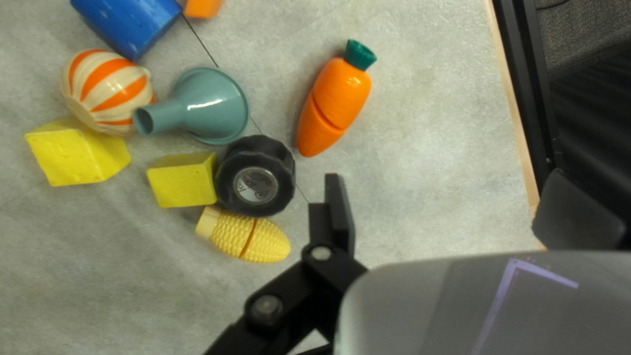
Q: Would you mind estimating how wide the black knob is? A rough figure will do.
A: around 53 mm
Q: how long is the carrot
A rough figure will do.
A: around 81 mm
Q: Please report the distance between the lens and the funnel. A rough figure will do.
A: around 223 mm
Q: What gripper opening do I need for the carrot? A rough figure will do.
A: around 33 mm
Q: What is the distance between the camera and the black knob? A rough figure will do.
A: around 247 mm
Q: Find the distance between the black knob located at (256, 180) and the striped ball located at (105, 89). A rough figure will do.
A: around 104 mm
